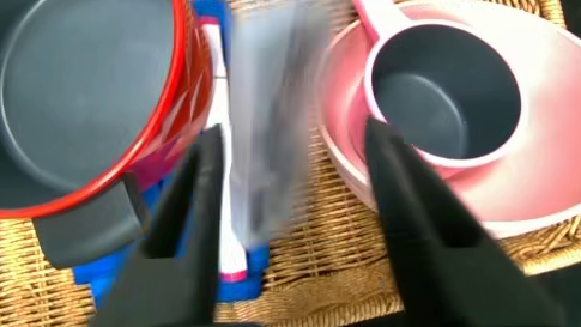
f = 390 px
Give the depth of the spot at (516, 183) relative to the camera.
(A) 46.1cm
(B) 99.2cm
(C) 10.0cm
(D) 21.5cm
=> D
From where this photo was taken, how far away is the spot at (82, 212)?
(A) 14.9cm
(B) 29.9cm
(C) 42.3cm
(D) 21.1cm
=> A
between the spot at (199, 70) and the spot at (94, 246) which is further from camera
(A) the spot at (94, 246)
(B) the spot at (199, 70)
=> B
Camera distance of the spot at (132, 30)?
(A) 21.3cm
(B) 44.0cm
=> A
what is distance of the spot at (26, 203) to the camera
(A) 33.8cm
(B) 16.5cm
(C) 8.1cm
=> B
